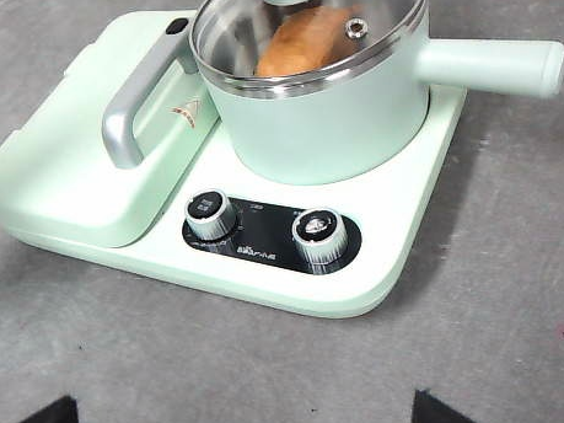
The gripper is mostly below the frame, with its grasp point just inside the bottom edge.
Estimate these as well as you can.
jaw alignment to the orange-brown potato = right: 41 millimetres; up: 86 millimetres
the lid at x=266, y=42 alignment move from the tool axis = right: 15 millimetres; up: 86 millimetres
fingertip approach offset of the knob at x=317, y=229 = 238 millimetres
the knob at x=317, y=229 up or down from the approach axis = down
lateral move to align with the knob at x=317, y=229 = right: 46 millimetres
